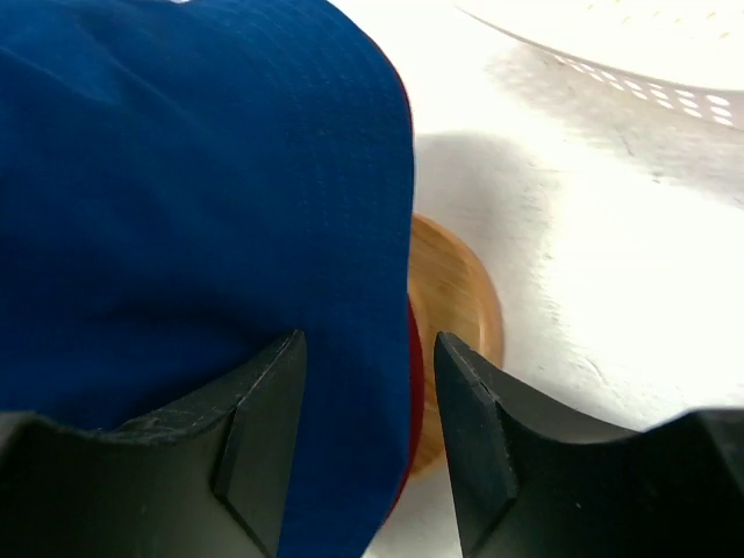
(1) Find: distance between gripper tips and the round wooden disc near (456, 313).
Solution: approximately 8.5 cm
